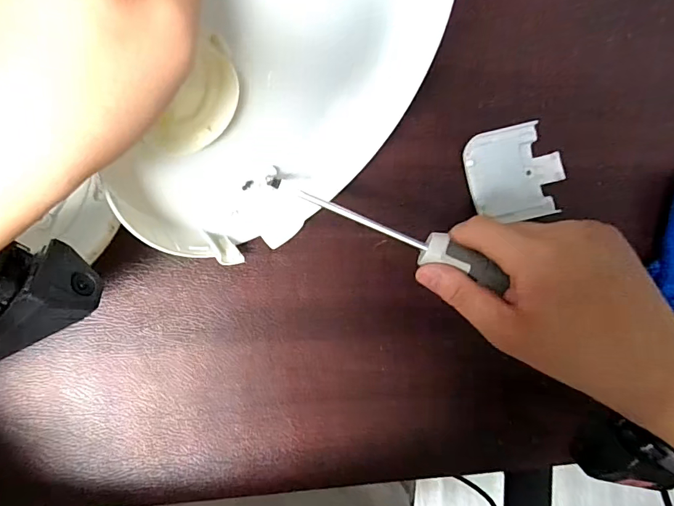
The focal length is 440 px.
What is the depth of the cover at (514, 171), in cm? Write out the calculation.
Endpoints: (467, 186), (562, 163)
Actual size ≈ 7.7 cm
Size in pixels = sqrt((562 - 467)^2 + (186 - 163)^2) = 98 px
Distance from the camera = focal length * actual size / size in pixels = 440 * 7.7 / 98 = 34.6 cm
